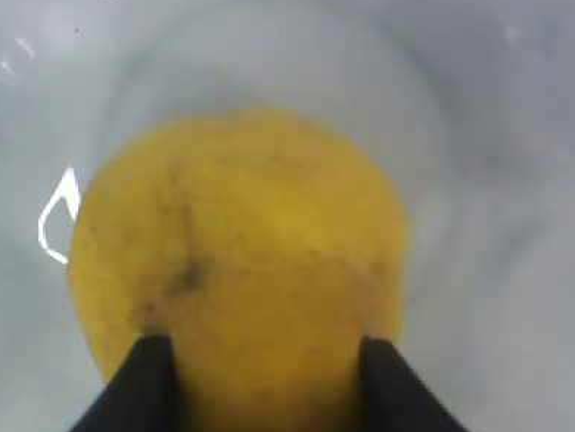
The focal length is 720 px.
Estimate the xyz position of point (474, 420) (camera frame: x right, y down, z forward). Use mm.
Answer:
(46, 51, 184)

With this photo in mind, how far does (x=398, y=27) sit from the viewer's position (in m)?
0.173

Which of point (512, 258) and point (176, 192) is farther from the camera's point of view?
point (512, 258)

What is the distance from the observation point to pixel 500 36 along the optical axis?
173mm

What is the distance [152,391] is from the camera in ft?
0.316

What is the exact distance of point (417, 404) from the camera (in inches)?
3.79

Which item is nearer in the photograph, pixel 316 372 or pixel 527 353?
pixel 316 372

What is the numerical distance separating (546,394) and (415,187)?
6.1cm

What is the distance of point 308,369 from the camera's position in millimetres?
102

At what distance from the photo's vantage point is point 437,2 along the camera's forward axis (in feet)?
0.567

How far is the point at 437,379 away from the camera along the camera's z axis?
0.183m

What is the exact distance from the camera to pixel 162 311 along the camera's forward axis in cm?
11.0

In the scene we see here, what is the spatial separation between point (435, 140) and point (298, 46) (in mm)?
40

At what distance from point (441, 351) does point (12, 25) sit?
127mm

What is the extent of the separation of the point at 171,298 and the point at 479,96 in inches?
3.99

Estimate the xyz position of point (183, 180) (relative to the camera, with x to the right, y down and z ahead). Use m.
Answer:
(-0.017, -0.006, 0.118)

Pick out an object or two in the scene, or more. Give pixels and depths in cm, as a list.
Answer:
- pear (239, 294): 10.6 cm
